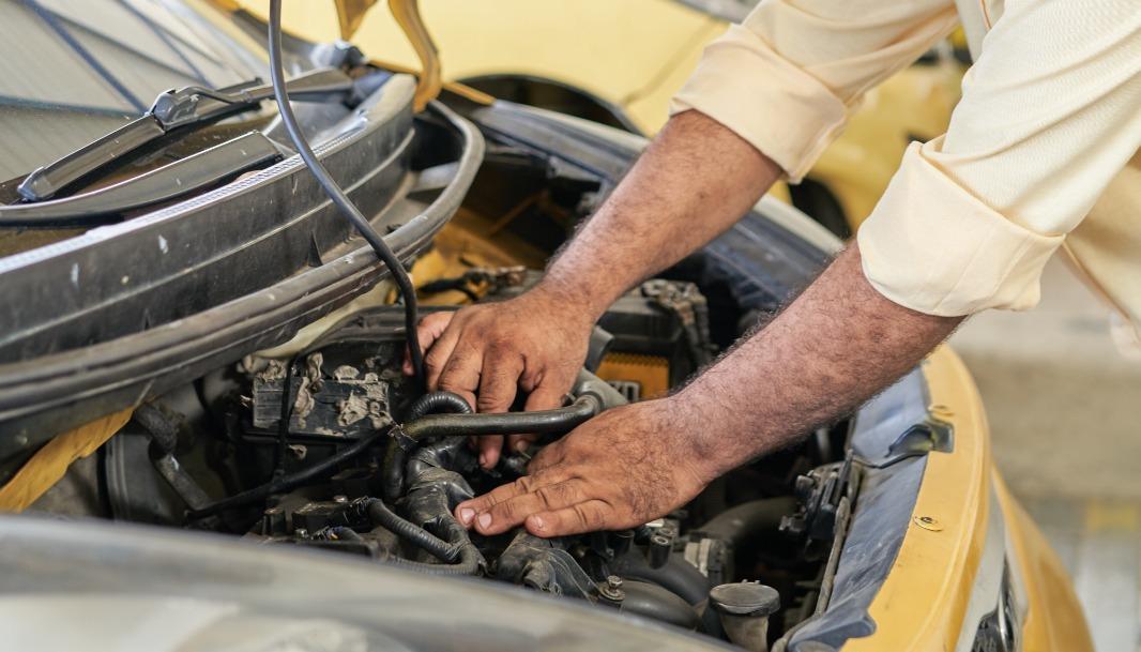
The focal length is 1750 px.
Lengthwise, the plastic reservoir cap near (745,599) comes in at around 0.05 m.
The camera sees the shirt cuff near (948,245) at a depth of 1.28 m.
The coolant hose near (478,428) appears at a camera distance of 1.32 m.
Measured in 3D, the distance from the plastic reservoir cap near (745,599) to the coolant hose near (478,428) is 0.25 m.
